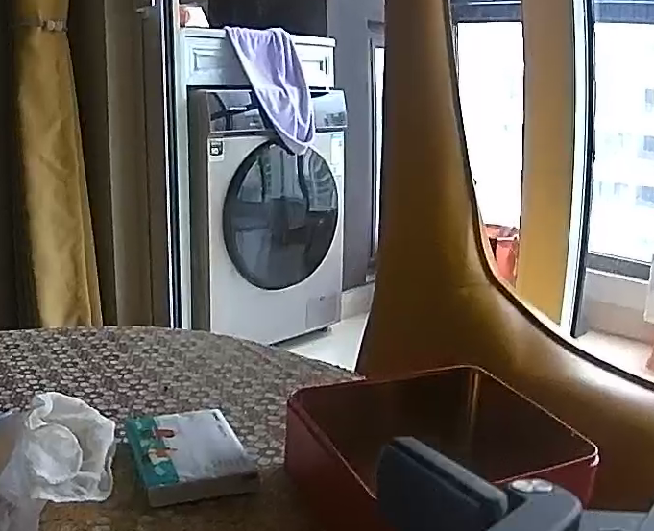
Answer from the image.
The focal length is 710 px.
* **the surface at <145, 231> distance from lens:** 1.87 m
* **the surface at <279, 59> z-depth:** 2.16 m
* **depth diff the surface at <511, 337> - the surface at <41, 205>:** -0.79 m
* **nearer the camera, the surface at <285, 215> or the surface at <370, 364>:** the surface at <370, 364>
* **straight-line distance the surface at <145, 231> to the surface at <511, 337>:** 1.21 m
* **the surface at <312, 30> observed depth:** 2.42 m
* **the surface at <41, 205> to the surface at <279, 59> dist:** 0.89 m
